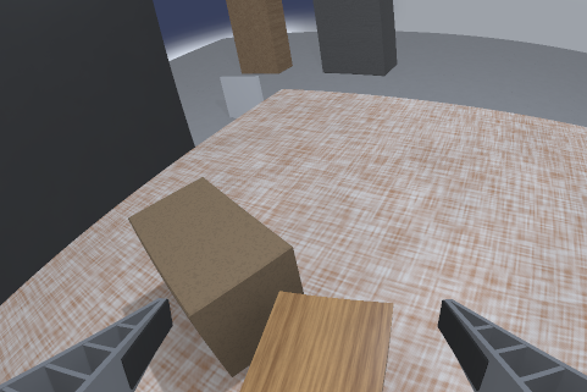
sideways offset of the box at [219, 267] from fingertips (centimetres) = 3.5 left
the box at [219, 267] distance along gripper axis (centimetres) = 2.8
